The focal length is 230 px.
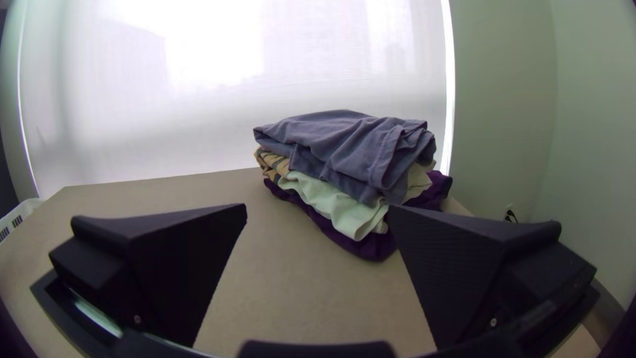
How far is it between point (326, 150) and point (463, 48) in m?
0.64

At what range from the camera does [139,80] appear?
0.47 m

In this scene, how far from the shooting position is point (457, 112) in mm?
653

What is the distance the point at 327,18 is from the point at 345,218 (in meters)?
0.52

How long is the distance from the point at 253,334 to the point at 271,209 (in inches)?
8.83

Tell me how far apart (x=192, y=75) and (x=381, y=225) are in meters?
0.58

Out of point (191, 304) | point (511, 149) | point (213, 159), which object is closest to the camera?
point (191, 304)

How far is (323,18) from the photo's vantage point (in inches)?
19.80

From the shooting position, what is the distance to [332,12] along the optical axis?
1.635 feet

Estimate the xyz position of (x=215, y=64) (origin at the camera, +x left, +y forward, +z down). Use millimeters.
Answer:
(271, 510, -292)

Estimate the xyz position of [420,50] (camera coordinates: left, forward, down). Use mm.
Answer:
(-312, 572, -380)

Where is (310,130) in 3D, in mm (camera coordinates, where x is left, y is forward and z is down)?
(12, 368, -79)

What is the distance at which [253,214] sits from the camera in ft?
1.21

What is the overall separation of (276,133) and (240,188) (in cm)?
14.3

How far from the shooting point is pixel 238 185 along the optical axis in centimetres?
47.0

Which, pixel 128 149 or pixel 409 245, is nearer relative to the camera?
pixel 409 245

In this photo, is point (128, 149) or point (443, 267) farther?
point (128, 149)

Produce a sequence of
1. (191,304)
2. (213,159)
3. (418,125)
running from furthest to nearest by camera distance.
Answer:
1. (213,159)
2. (418,125)
3. (191,304)

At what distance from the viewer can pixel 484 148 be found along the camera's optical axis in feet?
2.42

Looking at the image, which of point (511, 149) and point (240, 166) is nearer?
point (240, 166)

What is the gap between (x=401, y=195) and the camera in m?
0.27

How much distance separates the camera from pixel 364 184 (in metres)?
0.28

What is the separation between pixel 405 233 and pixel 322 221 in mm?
230
